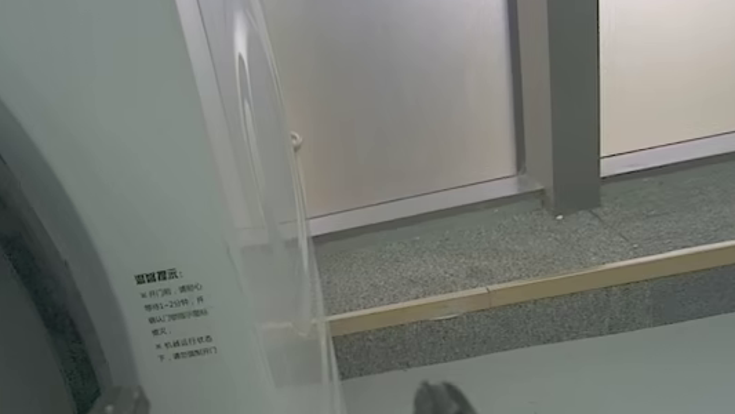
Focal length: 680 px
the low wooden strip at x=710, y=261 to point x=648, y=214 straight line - 0.160 metres
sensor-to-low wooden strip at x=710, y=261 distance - 1.094 metres
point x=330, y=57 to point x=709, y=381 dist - 0.804 metres
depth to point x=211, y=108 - 0.305 metres
